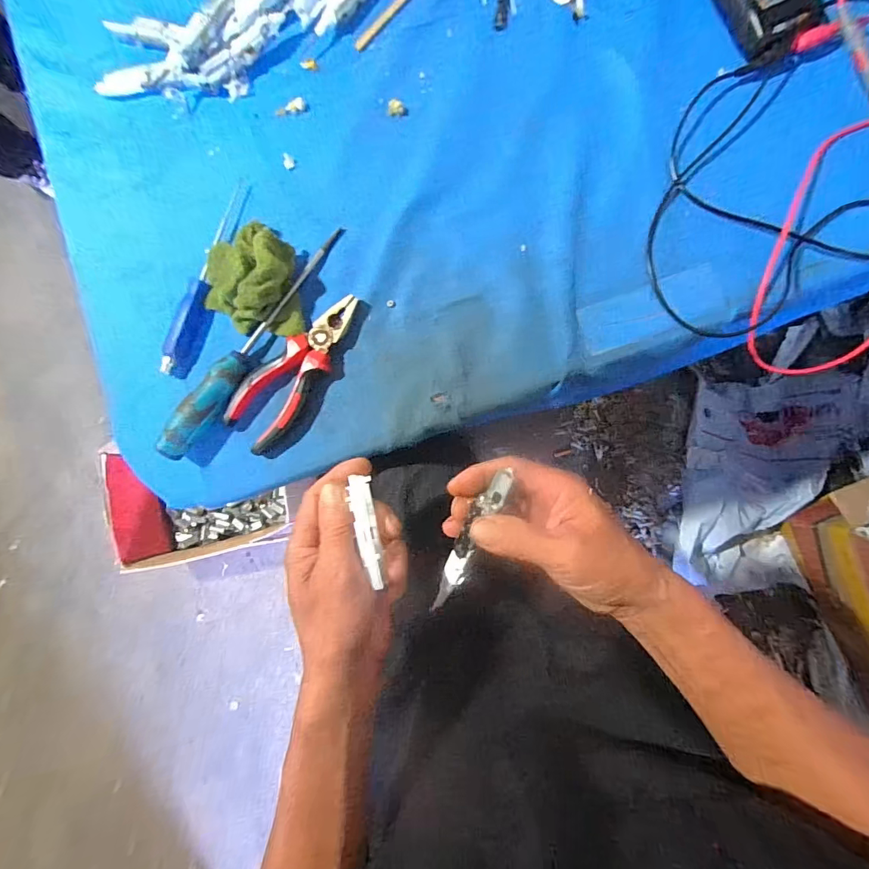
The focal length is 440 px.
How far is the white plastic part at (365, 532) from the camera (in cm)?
30.8
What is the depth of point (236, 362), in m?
0.374
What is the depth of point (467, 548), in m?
0.314
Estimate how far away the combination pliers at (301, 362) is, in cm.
38.6
